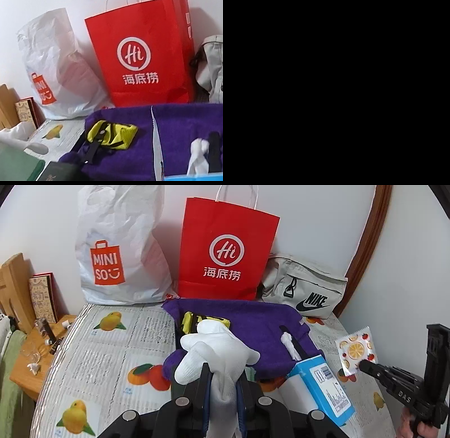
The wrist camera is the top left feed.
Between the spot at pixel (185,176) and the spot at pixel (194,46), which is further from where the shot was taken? The spot at pixel (194,46).
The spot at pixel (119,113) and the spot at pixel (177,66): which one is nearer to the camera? The spot at pixel (177,66).
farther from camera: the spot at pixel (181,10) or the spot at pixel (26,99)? The spot at pixel (26,99).
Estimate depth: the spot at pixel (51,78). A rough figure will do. 20 inches.
